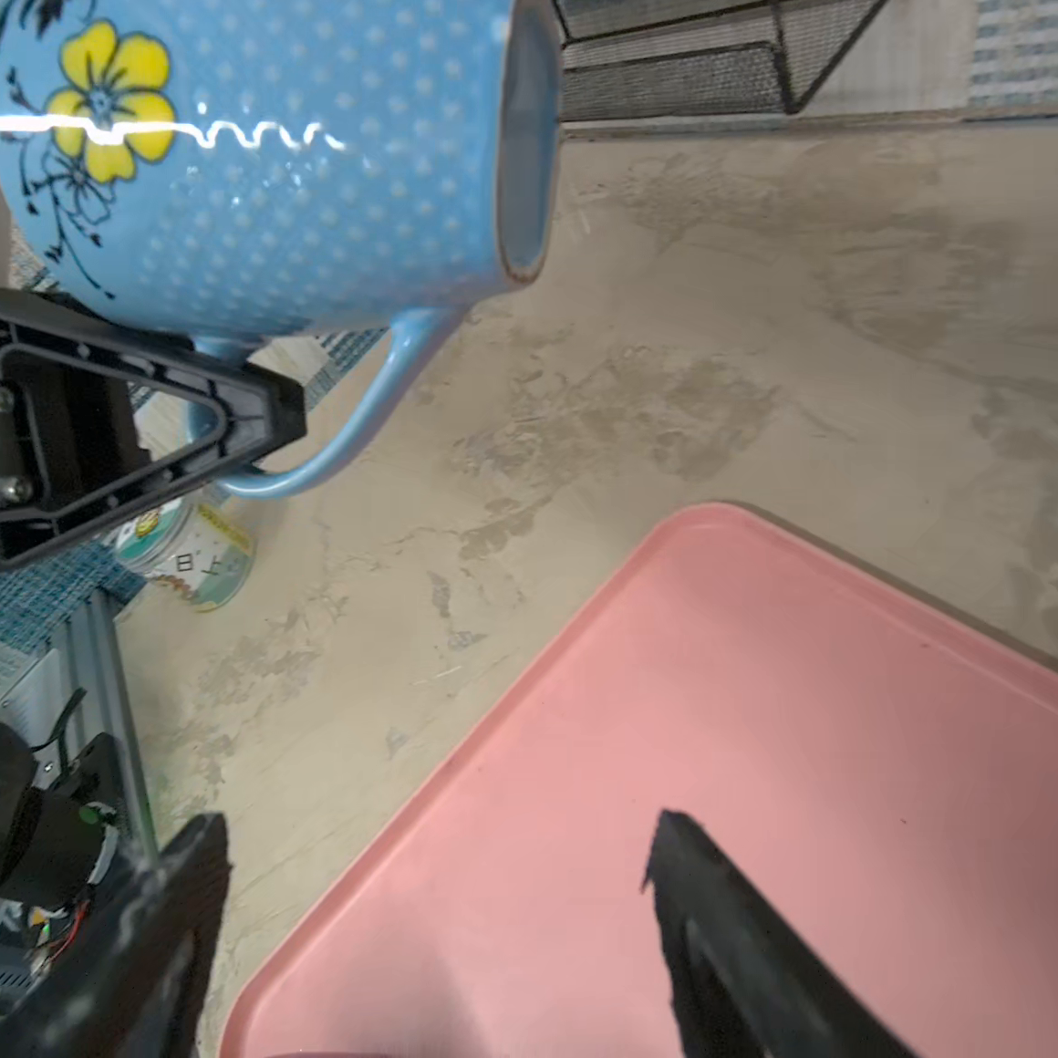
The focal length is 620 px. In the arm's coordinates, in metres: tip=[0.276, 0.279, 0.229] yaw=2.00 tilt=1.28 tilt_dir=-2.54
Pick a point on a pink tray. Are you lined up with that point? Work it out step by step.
Pink tray: pixel (1042, 881)
Spot straight below the gripper: (716, 1014)
Gap right in the picture ≈ 0.114 m
Gap up in the picture ≈ 0.026 m
Picture right, in the arm's axes = (cos(yaw), sin(yaw)) = (cos(2.00), sin(2.00)) = (-0.416, 0.909)
Picture up, in the arm's axes = (-sin(yaw), cos(yaw)) = (-0.909, -0.416)
Move = gap right * picture right + gap up * picture up = 0.114 * (-0.416, 0.909) + 0.026 * (-0.909, -0.416) = (-0.071, 0.093) m
New position = tip + move = (0.276, 0.279) + (-0.071, 0.093) = (0.205, 0.372) m
Length of the move = sqrt((-0.071)^2 + 0.093^2) = 0.117 m
Lined up (within 0.02 m)? 0.117 >= 0.02, so no
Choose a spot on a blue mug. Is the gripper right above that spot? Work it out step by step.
Blue mug: pixel (276, 140)
Spot straight below the gripper: (716, 1014)
Gap right in the picture ≈ 0.008 m (as if seen from straight overhead; perspective puts the point's pixel left of the landing spot)
Gap up in the picture ≈ 0.092 m
Picture right, in the arm's axes = (cos(yaw), sin(yaw)) = (cos(2.00), sin(2.00)) = (-0.416, 0.909)
Picture up, in the arm's axes = (-sin(yaw), cos(yaw)) = (-0.909, -0.416)
Move = gap right * picture right + gap up * picture up = 0.008 * (-0.416, 0.909) + 0.092 * (-0.909, -0.416) = (-0.087, -0.031) m
New position = tip + move = (0.276, 0.279) + (-0.087, -0.031) = (0.189, 0.248) m
Length of the move = sqrt((-0.087)^2 + (-0.031)^2) = 0.092 m
Lined up (within 0.02 m)? 0.092 >= 0.02, so no
